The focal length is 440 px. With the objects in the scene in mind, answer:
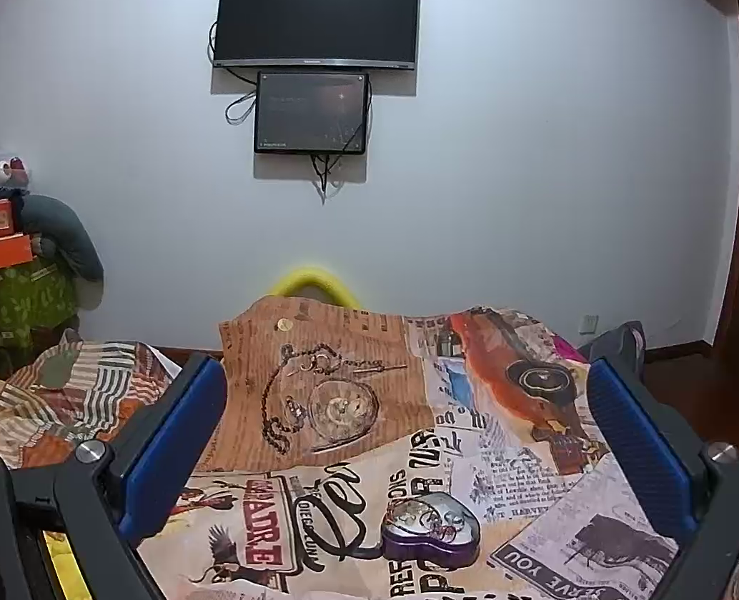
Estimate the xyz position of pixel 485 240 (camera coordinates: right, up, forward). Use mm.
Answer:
(453, 229, 1664)

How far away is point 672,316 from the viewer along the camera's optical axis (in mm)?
1877

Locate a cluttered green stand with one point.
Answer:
[6,296]

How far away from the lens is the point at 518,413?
31.42 inches

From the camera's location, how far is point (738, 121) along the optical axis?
149.4 cm

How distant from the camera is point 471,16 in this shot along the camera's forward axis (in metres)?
1.368

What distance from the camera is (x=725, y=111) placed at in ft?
5.008

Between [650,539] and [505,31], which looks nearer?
[650,539]

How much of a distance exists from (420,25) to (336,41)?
331 millimetres

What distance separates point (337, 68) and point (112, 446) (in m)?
1.539

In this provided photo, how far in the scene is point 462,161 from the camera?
1553mm

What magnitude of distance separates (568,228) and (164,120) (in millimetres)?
1669

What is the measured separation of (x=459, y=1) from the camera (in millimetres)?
1344

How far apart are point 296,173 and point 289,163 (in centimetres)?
4.4

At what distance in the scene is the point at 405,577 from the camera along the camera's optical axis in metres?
0.370

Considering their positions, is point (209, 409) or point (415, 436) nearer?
point (209, 409)

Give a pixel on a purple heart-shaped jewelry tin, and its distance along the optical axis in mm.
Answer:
[432,533], 406 mm

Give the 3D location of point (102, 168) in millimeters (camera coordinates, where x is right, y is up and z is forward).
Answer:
(-1075, 472, 1457)

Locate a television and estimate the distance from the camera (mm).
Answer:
(321,11), 1277 mm

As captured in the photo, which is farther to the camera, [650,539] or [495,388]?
[495,388]
